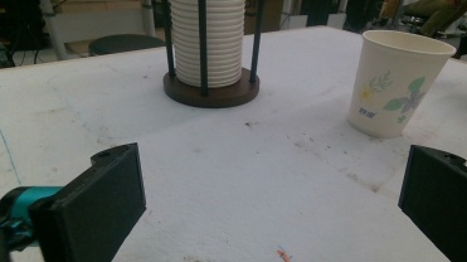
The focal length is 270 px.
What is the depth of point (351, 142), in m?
0.24
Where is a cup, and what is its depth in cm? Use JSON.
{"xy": [403, 57], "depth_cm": 20.9}
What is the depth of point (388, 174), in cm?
21.0
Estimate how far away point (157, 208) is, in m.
0.16
